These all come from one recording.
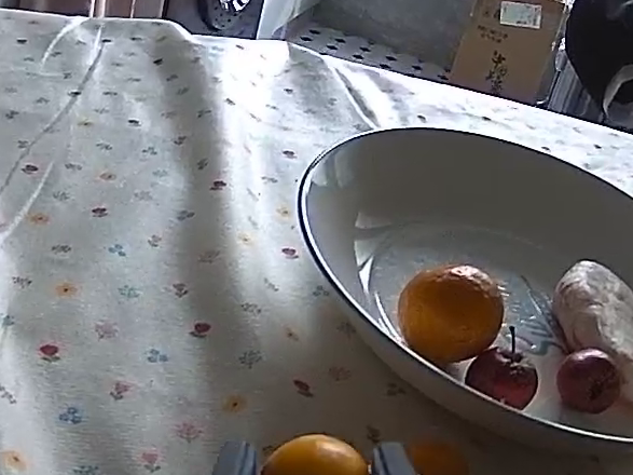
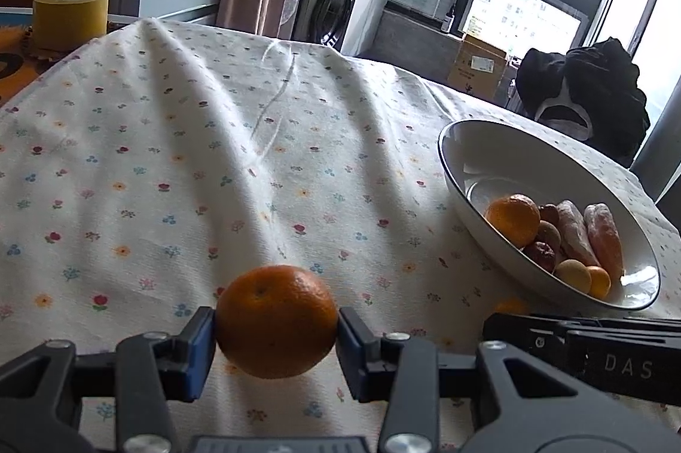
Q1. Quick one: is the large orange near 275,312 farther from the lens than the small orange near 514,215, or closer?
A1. closer

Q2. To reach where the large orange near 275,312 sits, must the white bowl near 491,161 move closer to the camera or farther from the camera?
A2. closer

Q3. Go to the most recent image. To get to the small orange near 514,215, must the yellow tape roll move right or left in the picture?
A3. right

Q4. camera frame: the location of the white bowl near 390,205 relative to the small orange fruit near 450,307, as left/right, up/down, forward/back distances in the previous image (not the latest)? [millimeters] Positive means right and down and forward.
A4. [-14, -42, 77]

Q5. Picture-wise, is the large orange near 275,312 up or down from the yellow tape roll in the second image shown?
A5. down

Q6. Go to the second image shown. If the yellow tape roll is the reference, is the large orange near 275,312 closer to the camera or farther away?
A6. closer

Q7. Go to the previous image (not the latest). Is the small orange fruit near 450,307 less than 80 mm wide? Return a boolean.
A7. True

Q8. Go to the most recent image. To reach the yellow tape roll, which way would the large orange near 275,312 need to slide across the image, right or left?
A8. left

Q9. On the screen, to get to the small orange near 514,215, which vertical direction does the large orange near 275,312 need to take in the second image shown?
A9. up

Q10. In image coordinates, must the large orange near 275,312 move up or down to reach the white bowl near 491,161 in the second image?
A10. up

